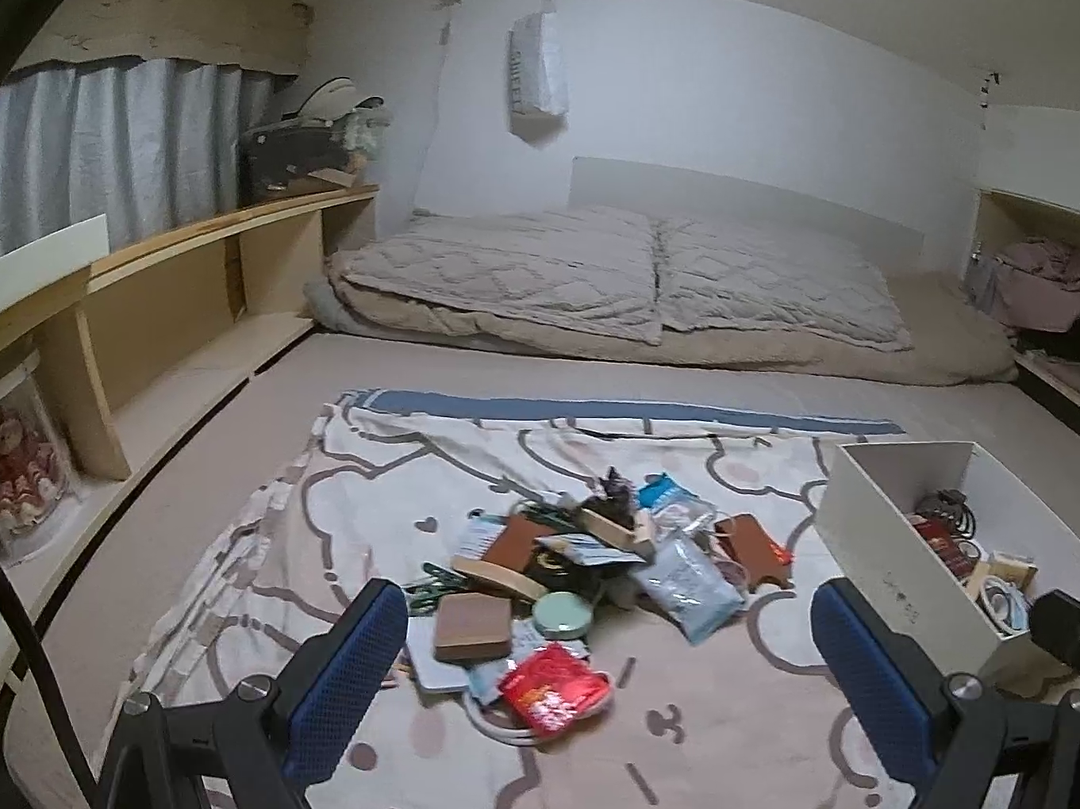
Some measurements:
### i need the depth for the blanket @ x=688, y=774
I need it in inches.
12.0 inches.

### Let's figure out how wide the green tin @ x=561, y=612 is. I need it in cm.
5.2 centimeters.

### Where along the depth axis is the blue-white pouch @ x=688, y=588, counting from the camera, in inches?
17.1 inches.

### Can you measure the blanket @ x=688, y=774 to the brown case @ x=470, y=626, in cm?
21.0 centimeters.

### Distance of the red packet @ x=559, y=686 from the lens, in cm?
33.9 centimeters.

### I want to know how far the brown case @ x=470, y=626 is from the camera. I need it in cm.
37.5 centimeters.

